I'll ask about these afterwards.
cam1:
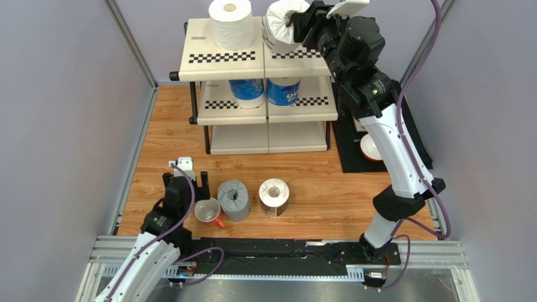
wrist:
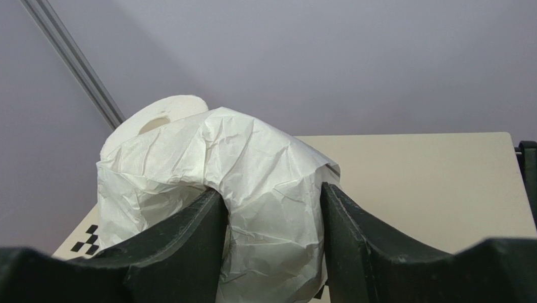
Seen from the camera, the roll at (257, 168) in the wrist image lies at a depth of 0.13 meters.
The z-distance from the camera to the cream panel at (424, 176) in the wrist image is 0.30 meters.
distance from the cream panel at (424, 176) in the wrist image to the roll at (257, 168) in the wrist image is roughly 0.23 meters
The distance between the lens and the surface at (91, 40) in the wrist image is 0.66 meters.
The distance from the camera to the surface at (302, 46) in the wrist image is 0.50 meters.
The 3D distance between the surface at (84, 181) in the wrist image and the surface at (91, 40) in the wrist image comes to 0.31 meters.
